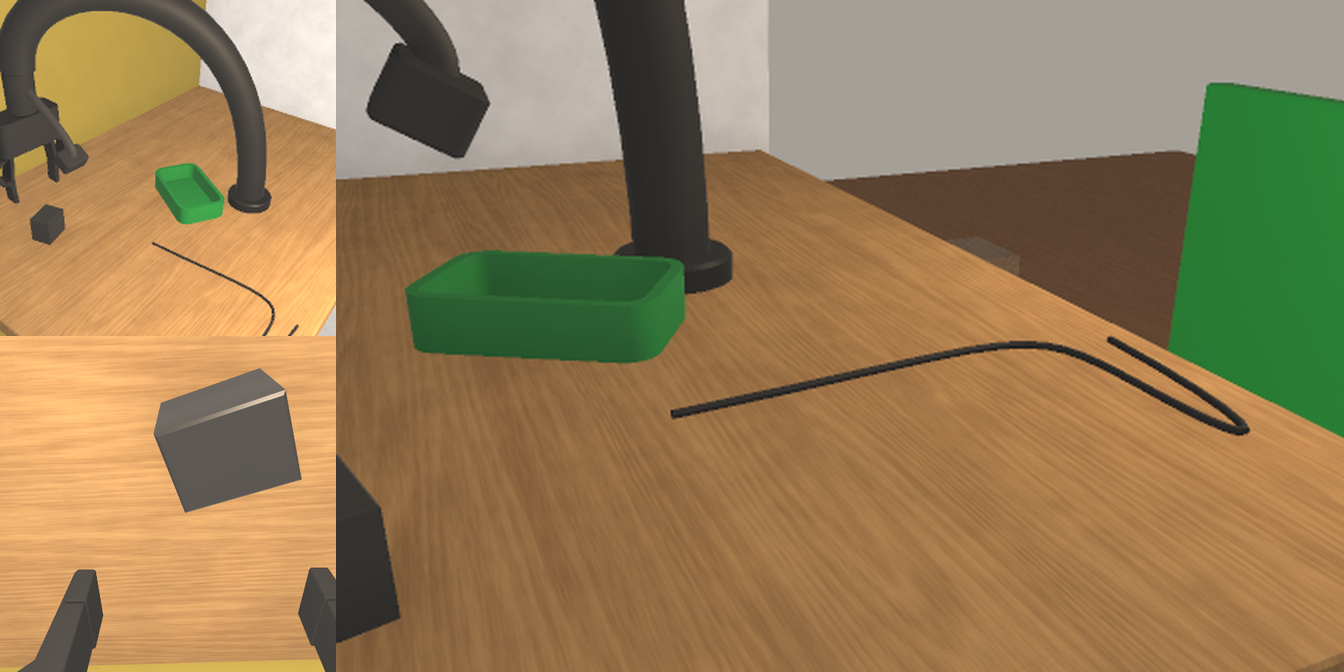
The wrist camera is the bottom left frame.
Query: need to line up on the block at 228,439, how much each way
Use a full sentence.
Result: Before approaching the block at 228,439, the arm must first move 1.0 centimetres to the right and 5.5 centimetres up.
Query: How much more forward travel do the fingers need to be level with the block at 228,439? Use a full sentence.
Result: Moving straight along its axis, the tool tip reaches the level of the block at 228,439 after 2.4 centimetres.
